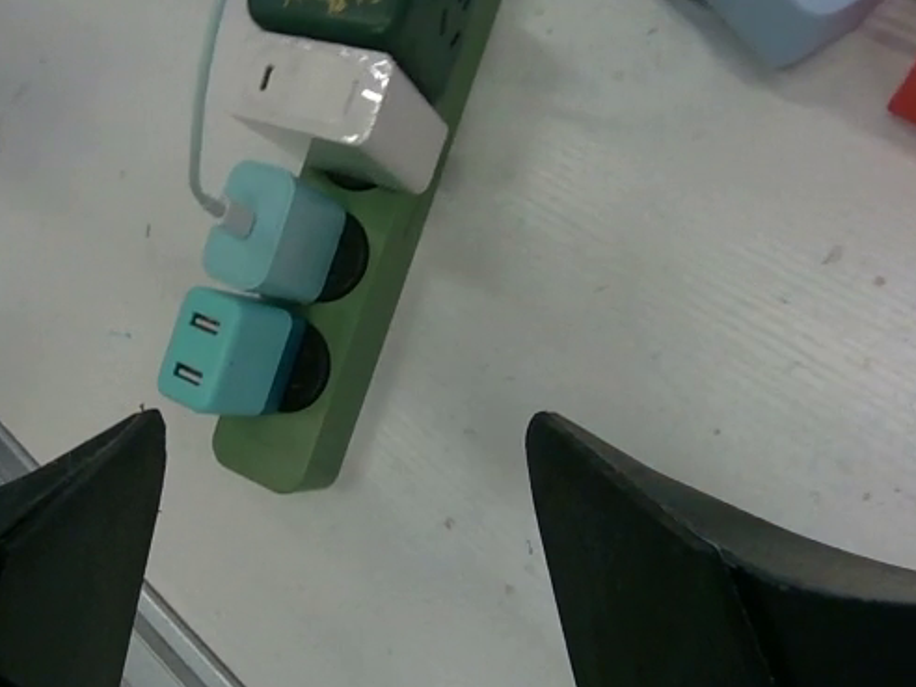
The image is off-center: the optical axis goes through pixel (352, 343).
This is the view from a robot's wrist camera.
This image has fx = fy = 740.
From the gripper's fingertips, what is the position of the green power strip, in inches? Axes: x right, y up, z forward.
(-0.9, -0.9, 5.1)
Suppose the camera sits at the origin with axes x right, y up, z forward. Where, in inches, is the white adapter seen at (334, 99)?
(-0.2, 2.8, 8.5)
